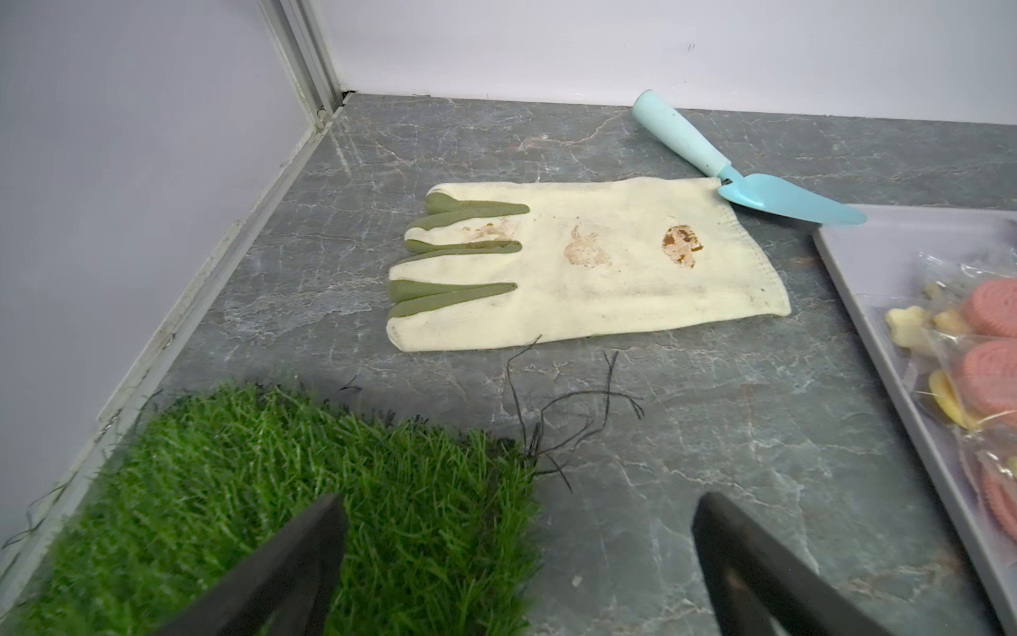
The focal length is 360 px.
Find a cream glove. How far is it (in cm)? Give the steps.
Pixel: (578, 258)
Edge pixels: (391, 268), (766, 257)
Apparent size = √((766 - 391)² + (268 - 257)²) = 375 px
Real size ≈ 25.7 cm
Depth = focal length · real size / apparent size = 360 · 25.7 / 375 = 24.7 cm
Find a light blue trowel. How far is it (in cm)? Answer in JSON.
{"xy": [772, 192], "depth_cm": 28.7}
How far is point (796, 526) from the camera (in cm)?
16.8
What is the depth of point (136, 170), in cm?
25.7
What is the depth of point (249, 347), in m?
0.222
